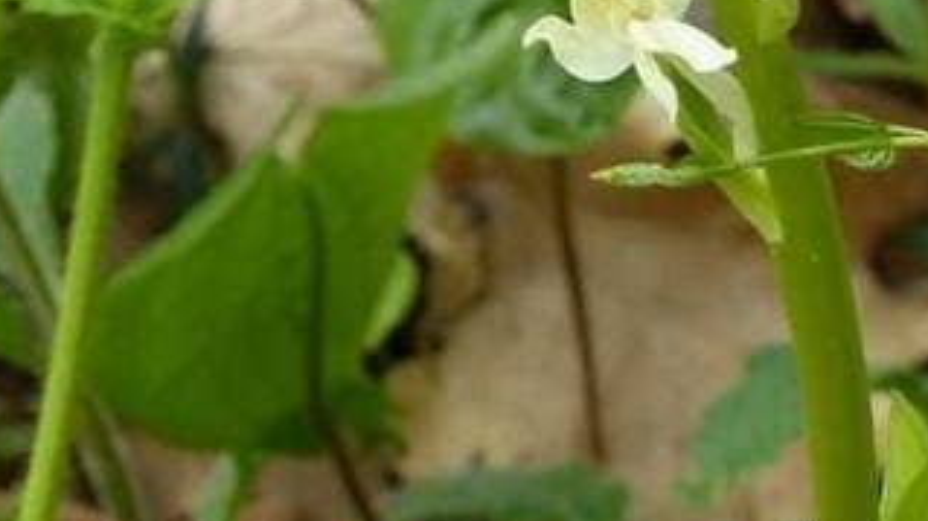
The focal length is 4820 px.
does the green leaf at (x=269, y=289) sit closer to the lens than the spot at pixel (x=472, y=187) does yes
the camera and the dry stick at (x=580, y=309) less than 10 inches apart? no
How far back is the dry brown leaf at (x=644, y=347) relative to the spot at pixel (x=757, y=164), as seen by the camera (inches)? 7.6 inches
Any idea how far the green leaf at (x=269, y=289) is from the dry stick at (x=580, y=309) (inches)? 2.2 inches
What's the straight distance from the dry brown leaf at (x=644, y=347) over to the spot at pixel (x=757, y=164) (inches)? 7.7 inches
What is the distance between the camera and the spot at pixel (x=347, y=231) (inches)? 21.1 inches
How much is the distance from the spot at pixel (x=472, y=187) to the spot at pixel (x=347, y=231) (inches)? 3.3 inches
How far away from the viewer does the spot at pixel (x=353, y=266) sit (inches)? 21.2 inches
